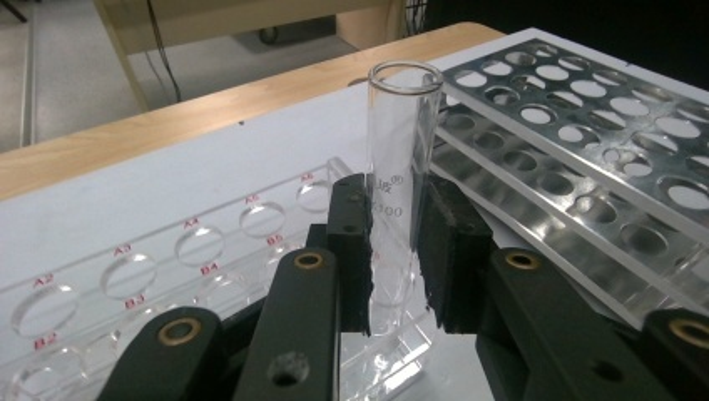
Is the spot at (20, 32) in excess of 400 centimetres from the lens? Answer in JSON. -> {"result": false}
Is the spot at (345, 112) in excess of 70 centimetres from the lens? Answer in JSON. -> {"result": false}
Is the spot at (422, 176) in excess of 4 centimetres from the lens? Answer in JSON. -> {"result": true}
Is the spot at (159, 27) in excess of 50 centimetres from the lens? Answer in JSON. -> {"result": true}
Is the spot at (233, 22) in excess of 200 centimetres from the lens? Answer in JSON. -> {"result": false}
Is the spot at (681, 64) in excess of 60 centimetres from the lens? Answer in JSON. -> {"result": true}
